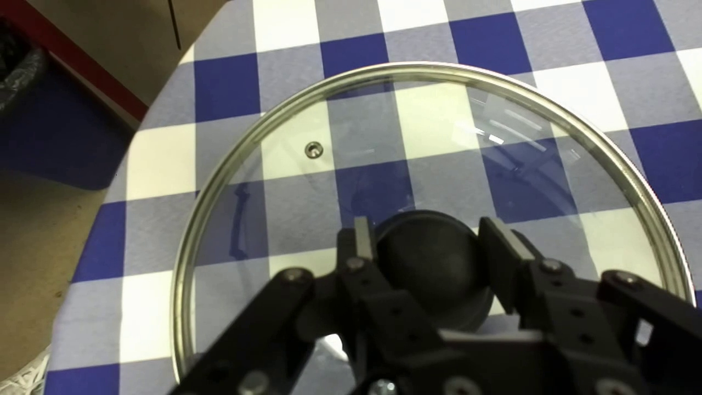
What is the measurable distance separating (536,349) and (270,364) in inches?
2.40

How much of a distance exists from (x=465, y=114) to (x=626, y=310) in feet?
0.454

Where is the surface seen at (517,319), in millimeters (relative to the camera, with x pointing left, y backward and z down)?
(-80, -193, 58)

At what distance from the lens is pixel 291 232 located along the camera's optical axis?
0.216 metres

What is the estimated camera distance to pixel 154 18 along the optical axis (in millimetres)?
1164

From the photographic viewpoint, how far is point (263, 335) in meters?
0.093

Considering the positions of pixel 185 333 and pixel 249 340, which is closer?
pixel 249 340

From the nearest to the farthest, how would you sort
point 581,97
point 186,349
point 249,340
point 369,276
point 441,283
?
point 249,340, point 369,276, point 441,283, point 186,349, point 581,97

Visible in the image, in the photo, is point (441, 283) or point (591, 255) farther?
point (591, 255)

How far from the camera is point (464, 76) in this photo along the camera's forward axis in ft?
0.747

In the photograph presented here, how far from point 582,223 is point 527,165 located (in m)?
0.039

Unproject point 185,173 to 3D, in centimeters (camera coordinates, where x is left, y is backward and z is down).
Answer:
(9.6, -23.2, -1.4)

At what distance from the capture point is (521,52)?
23.6cm

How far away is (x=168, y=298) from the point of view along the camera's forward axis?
0.212 meters

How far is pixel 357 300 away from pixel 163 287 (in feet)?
0.491

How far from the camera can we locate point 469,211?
211mm

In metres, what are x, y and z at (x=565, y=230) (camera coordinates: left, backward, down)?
(-0.109, -0.204, 0.017)

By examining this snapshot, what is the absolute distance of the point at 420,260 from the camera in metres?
0.154

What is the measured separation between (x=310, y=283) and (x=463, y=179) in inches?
5.03

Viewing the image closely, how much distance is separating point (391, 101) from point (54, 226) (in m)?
1.095

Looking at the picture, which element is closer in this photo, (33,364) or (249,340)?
(249,340)

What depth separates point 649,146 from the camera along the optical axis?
0.700ft

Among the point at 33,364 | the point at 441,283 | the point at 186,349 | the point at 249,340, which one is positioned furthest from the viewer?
the point at 33,364
